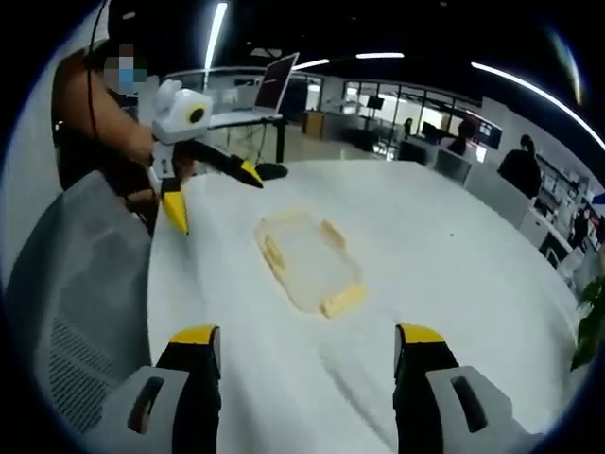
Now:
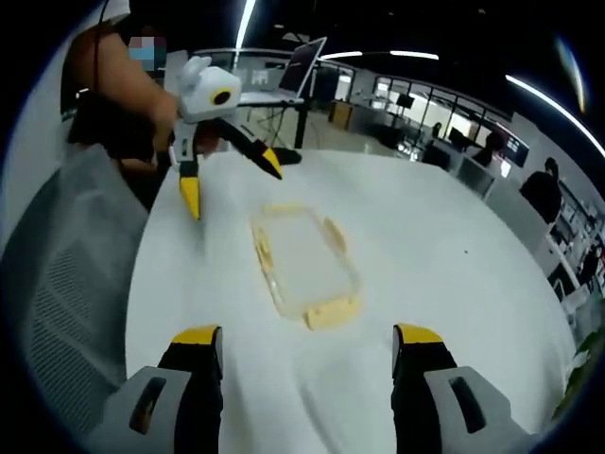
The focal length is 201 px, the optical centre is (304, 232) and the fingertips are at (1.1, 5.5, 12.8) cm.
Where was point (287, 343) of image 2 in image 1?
[309, 333]
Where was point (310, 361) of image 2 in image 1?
[332, 346]
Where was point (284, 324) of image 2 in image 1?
[302, 317]
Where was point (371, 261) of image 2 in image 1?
[369, 254]
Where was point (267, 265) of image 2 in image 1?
[278, 267]
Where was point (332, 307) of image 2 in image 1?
[342, 297]
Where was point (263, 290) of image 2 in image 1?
[277, 290]
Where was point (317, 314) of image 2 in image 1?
[331, 304]
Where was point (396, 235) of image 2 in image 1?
[387, 228]
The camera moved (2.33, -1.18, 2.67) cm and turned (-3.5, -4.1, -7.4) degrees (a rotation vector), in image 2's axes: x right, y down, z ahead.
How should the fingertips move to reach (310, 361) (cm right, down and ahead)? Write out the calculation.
In image 1: (332, 346)
Lens distortion: too large to triangulate
Estimated depth: about 16.2 cm
Right of the camera: about 0.5 cm
Down from the camera: about 12.3 cm
Offset = (right, down, depth) - fingertips = (0.5, 12.3, 16.2) - (1.1, 5.5, 12.8) = (-0.6, 6.8, 3.4) cm
Would closing now pinch that exact spot? no
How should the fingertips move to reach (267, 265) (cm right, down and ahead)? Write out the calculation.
In image 1: (278, 267)
Lens distortion: small
Without the rotation = (278, 267) rotated by (3.5, 4.1, 7.4) degrees = (289, 252)
Disparity in x = 289 - 267 = 22 px
Pixels from centre = 289 - 304 = -15 px
Depth = (focal length * move right - pixels from centre * move ahead) / disparity = (201 * 2.33 - (-15) * 2.67) / 22 = (468.33 - (-40.05)) / 22 = 508.38 / 22 = 23.1 cm
Right of the camera: about -4.4 cm
Down from the camera: about 3.9 cm
Offset = (right, down, depth) - fingertips = (-4.4, 3.9, 23.1) - (1.1, 5.5, 12.8) = (-5.5, -1.6, 10.3) cm
Would closing now pinch that exact spot? no
